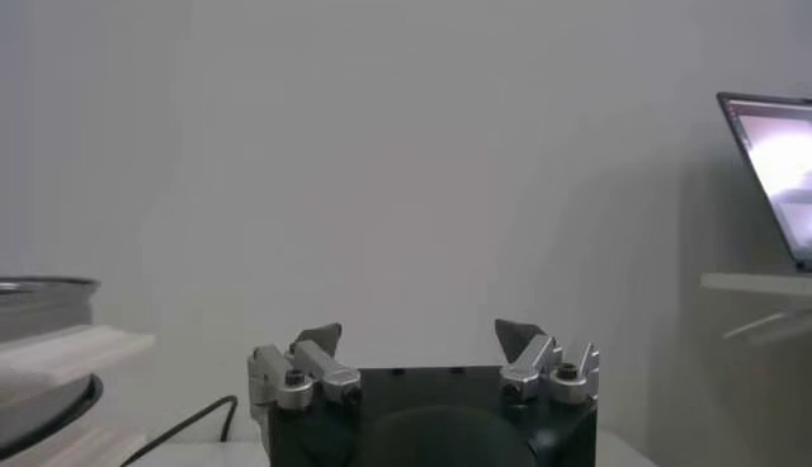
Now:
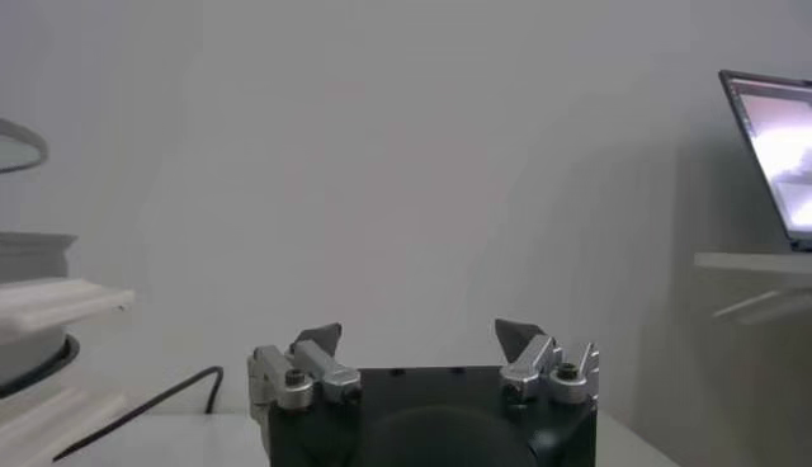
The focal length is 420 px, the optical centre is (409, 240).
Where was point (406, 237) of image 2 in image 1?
[414, 264]
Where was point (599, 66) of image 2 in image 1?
[598, 92]
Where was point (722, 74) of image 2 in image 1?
[720, 96]
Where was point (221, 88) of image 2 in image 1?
[233, 125]
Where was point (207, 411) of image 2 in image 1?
[222, 439]
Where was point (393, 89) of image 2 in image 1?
[398, 121]
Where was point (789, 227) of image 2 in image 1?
[794, 248]
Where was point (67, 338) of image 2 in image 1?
[92, 378]
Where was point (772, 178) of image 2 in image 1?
[773, 198]
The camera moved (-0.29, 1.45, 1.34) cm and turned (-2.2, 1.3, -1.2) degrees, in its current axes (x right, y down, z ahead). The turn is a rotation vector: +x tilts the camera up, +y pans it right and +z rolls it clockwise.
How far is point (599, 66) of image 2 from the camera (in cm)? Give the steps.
Match in image 1: (598, 92)
Lens distortion: small
Without the rotation = (598, 92) rotated by (2.2, -1.3, 1.2) degrees = (592, 79)
Disparity in y = 79 - 66 = 13 px
Pixels from centre = 79 - 240 = -161 px
Depth = (focal length · move down - pixels from centre · move ahead) / disparity = (420 · 1.45 - (-161) · 1.34) / 13 = (609 - (-215.74)) / 13 = 824.74 / 13 = 63.4 cm
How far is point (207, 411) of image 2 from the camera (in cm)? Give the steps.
Match in image 1: (222, 439)
Lens distortion: small
Without the rotation = (222, 439) rotated by (2.2, -1.3, 1.2) degrees = (210, 418)
Disparity in y = 418 - 411 = 7 px, too small to triangulate
Estimated depth ≈ 50.3 cm
